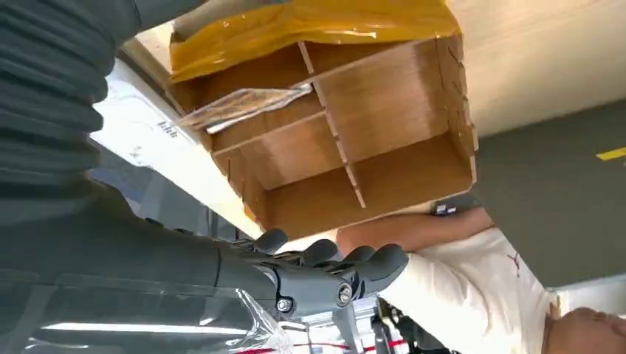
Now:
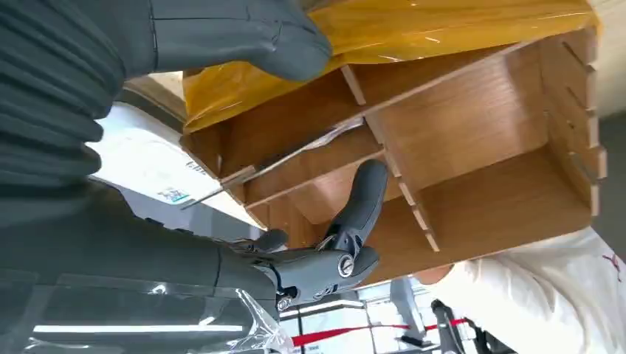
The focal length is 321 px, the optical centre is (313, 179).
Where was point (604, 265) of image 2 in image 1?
[507, 262]
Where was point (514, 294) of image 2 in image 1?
[435, 282]
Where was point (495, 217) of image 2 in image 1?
[408, 182]
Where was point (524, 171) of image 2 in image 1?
[431, 150]
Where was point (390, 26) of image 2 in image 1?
[333, 17]
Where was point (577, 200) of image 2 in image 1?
[463, 171]
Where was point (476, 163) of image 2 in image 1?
[398, 142]
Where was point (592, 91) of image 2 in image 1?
[463, 81]
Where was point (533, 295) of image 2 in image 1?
[450, 284]
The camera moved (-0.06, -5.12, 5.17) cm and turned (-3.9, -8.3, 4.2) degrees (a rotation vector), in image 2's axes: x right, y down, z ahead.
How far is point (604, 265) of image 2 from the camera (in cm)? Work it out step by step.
In image 1: (507, 262)
Lens distortion: small
Corrected for the turn = (507, 262) rotated by (3.9, 8.3, -4.2) degrees = (579, 229)
Parallax in y = 229 - 265 = -36 px
Pixels from centre = 229 - 179 = 50 px
Depth = (focal length * move down - pixels from centre * move ahead) / parallax = (321 * (-5.12) - 50 * 5.17) / (-36) = (-1643.52 - 258.5) / (-36) = -1902.02 / (-36) = 52.8 cm
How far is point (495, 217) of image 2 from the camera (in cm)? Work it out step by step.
In image 1: (408, 182)
Lens distortion: small
Corrected for the turn = (408, 182) rotated by (3.9, 8.3, -4.2) degrees = (461, 151)
Parallax in y = 151 - 217 = -66 px
Pixels from centre = 151 - 179 = -28 px
Depth = (focal length * move down - pixels from centre * move ahead) / parallax = (321 * (-5.12) - (-28) * 5.17) / (-66) = (-1643.52 - (-144.76)) / (-66) = -1498.76 / (-66) = 22.7 cm
